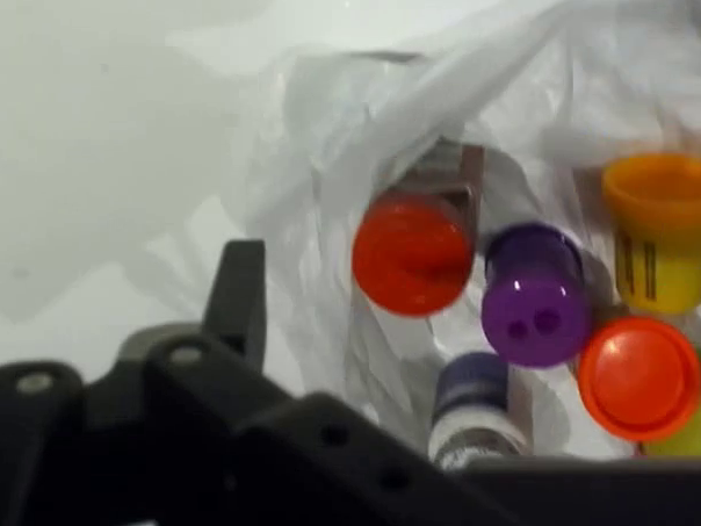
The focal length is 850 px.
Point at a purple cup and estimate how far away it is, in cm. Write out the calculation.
Position in the image: (535, 307)
Opposite edges: (484, 295), (584, 295)
Size in the image = 584 − 484 = 100 px
Physical size ≈ 4.1 cm
Distance = focal length × physical size ÷ size in the image = 850 × 4.1 ÷ 100 = 34.8 cm
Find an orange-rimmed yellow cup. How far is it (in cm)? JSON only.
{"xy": [670, 191], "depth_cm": 35.7}
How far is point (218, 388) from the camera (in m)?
0.108
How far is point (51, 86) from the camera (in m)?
0.438
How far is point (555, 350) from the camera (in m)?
0.360
